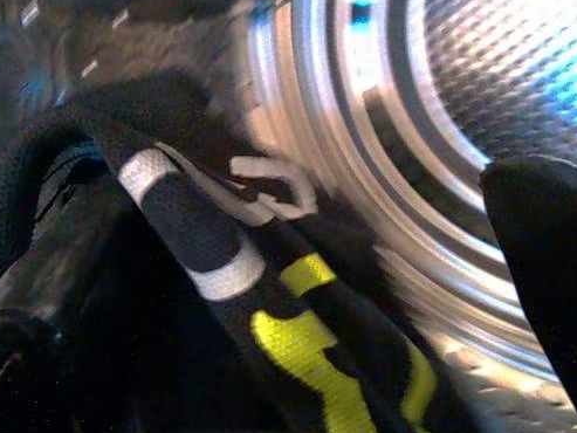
Prompt: distance from camera to the point at x=349, y=380? Round it.
Response: Around 7 cm.

Prompt: Who is nearer to the camera, the point at x=97, y=131 or the point at x=554, y=19?
Response: That would be the point at x=97, y=131.

Prompt: Determine the distance from the point at x=119, y=180 to the washer drum at x=496, y=67. Round it.
Response: Around 42 cm.

Prompt: The washer drum at x=496, y=67 closer than 80 cm to the lens? Yes or no?
Response: yes

Prompt: Distance from camera to the point at x=318, y=329: does it exceed 4 cm? Yes or no?
Response: yes

Prompt: how far away is the point at x=119, y=180 from the camera in this shot
Round it.
Response: The point at x=119, y=180 sits about 7 cm away.

